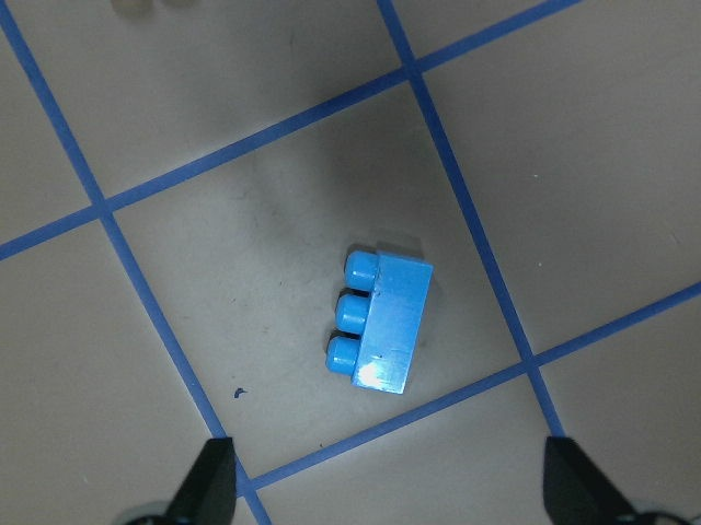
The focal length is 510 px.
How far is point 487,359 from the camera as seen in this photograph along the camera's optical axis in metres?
0.393

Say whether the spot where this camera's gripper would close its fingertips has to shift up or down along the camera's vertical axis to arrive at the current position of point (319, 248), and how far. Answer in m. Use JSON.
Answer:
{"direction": "up", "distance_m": 0.069}

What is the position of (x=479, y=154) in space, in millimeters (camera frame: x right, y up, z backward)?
(91, 80, -369)

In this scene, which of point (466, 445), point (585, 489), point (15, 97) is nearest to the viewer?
point (585, 489)

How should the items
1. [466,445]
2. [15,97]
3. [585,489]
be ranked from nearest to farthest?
[585,489] → [15,97] → [466,445]

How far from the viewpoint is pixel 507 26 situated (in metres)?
0.357

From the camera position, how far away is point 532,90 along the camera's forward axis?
36.4cm

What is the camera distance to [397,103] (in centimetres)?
36.0

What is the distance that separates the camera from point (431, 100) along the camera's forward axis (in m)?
0.361

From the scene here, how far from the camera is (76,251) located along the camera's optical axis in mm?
362

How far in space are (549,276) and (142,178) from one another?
0.306 meters

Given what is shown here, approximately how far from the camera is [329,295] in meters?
0.378

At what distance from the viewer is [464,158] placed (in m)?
0.368

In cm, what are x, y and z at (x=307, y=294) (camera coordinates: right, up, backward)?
(-3.4, -2.2, -37.7)

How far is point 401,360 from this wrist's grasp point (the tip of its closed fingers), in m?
0.195

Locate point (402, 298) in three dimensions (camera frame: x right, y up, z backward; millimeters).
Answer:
(34, -23, -347)

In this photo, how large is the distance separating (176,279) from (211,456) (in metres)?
0.256

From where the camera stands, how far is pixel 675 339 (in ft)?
1.310

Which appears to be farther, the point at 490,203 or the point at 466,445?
the point at 466,445

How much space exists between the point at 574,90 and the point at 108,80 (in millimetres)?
327

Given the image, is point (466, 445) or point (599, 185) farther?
point (466, 445)

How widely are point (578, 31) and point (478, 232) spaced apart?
15.8 cm

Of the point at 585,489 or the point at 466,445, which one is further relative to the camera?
the point at 466,445

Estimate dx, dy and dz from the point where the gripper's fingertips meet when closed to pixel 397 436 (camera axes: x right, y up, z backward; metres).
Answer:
(0.022, -0.078, -0.237)

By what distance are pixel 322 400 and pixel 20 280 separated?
0.773 ft

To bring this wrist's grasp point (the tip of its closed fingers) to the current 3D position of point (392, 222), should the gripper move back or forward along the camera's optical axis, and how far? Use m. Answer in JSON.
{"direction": "forward", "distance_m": 0.212}

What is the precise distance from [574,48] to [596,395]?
264mm
